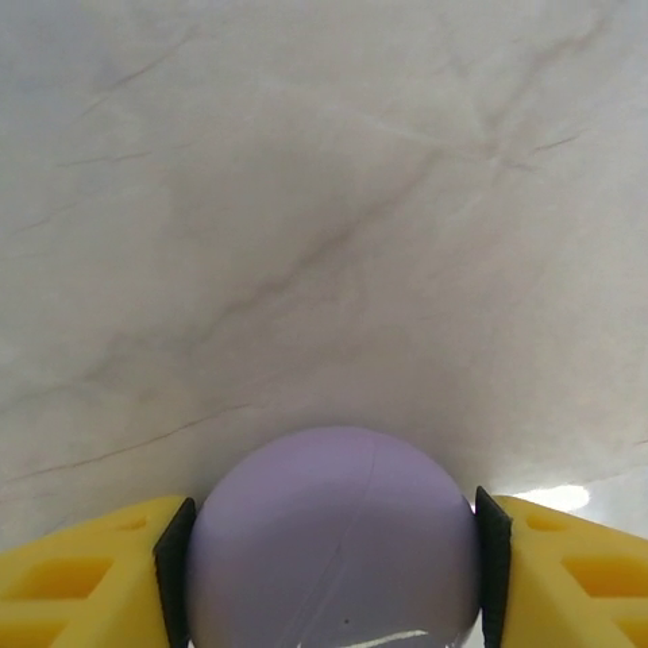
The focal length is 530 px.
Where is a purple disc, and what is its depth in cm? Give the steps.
Location: (332, 540)
Opposite edges: (192, 537), (475, 537)
Apparent size = 475 − 192 = 283 px
Physical size ≈ 4.3 cm
Distance = focal length × physical size / apparent size = 530 × 4.3 / 283 = 8.1 cm
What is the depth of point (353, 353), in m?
0.092
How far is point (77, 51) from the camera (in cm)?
7.8
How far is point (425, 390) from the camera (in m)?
0.095
